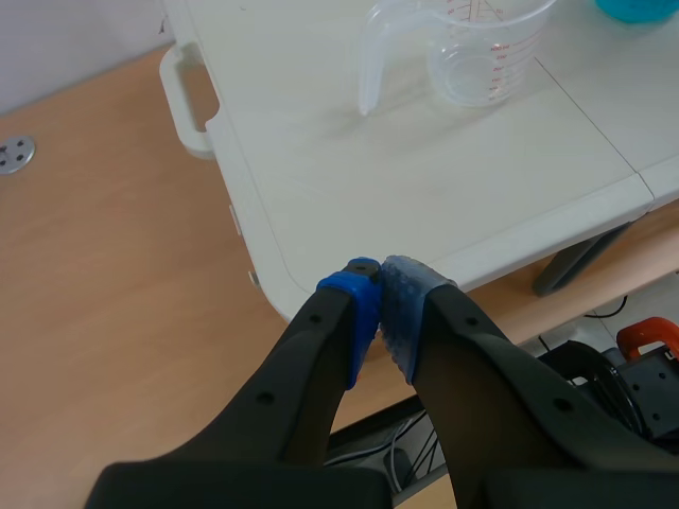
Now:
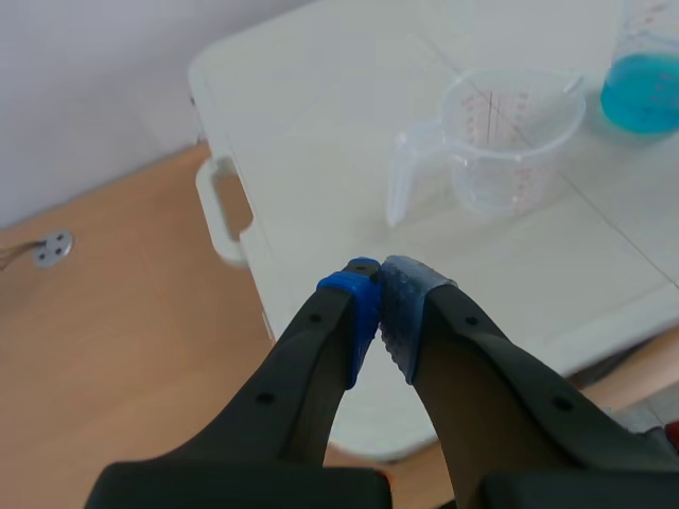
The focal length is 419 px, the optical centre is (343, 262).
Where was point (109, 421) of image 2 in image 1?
[84, 325]
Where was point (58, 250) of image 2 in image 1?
[20, 157]
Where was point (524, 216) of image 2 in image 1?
[499, 107]
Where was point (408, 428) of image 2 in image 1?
hidden
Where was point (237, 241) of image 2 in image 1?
[203, 131]
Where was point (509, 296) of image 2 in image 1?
[478, 185]
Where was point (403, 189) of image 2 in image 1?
[375, 70]
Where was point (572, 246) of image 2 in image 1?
[544, 137]
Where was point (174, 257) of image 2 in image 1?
[144, 164]
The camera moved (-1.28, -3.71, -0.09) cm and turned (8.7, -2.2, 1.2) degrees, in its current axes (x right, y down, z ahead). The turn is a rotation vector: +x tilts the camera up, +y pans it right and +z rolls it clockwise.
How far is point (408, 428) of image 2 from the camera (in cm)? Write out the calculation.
Match in image 1: hidden, so can't triangulate
Estimated depth ≈ 27.2 cm
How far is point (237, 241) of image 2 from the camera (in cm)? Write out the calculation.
Match in image 1: (203, 131)
Lens distortion: small
Without the rotation = (203, 131) rotated by (-8.7, 2.2, -1.2) degrees = (223, 202)
Shift in y = 202 − 241 = -39 px
Pixels from centre = 202 − 262 = -60 px
Depth = (focal length × move down − pixels from centre × move ahead) / shift = (419 × (-3.71) − (-60) × (-0.09)) / (-39) = (-1554.49 − 5.4) / (-39) = -1559.89 / (-39) = 40.0 cm
